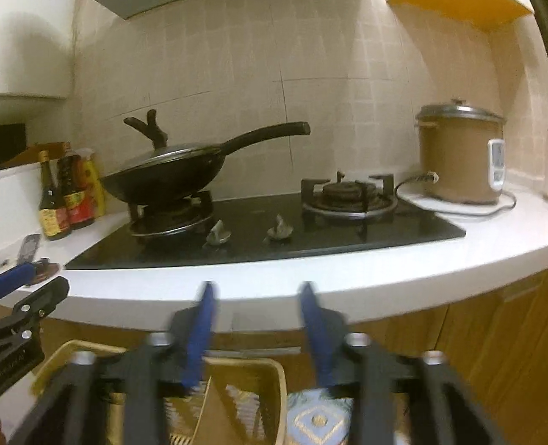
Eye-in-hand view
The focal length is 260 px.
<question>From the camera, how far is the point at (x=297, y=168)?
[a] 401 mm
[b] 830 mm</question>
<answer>[b] 830 mm</answer>
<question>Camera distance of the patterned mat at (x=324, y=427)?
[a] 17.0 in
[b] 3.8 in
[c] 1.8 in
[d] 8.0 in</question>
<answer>[d] 8.0 in</answer>
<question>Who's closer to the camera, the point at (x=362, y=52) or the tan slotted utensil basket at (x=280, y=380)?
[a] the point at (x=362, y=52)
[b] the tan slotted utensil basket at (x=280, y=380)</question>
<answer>[b] the tan slotted utensil basket at (x=280, y=380)</answer>
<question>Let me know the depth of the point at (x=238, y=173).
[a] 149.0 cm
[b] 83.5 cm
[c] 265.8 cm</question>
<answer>[b] 83.5 cm</answer>
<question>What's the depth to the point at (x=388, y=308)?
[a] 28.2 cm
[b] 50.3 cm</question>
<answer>[a] 28.2 cm</answer>
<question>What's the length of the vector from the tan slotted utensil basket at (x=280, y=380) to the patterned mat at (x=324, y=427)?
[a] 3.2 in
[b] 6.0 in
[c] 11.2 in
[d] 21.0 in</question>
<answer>[b] 6.0 in</answer>
